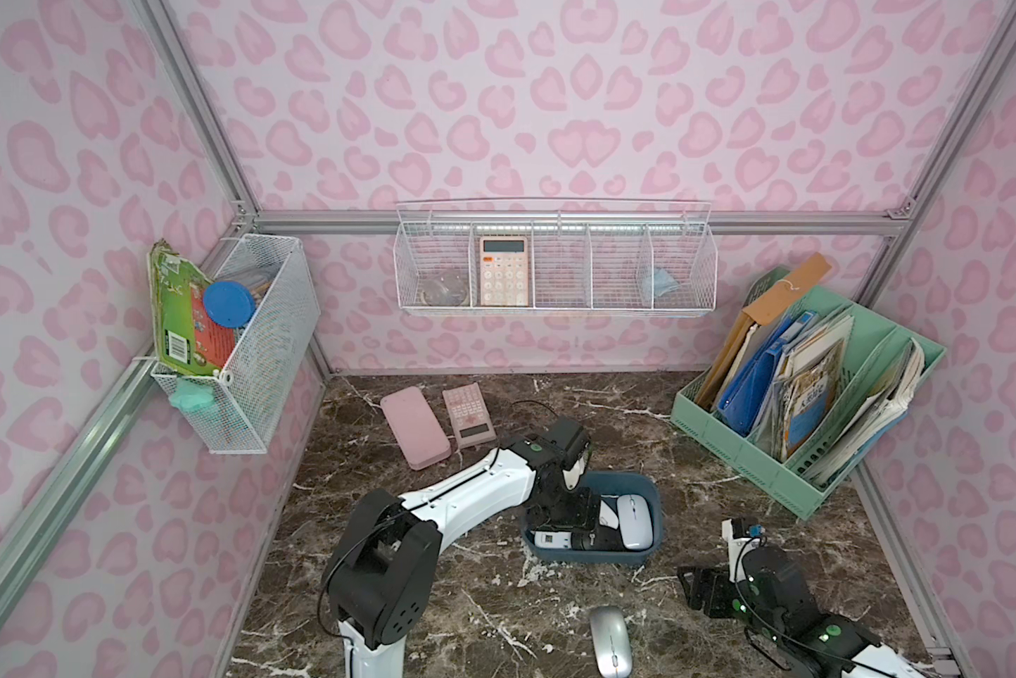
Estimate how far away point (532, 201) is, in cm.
96.7
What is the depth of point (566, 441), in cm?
74.6
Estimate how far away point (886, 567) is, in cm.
92.2
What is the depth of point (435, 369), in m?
1.269
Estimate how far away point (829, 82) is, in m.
0.819
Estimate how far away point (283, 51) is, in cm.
78.1
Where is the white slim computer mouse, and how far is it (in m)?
(636, 527), 0.952 m
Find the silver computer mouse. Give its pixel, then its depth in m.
(609, 632), 0.866 m
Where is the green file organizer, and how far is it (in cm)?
(796, 409), 94.4 cm
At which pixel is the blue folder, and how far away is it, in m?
(737, 407), 1.011 m
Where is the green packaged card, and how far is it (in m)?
(186, 339), 0.705 m
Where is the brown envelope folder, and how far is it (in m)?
(766, 307), 0.857 m
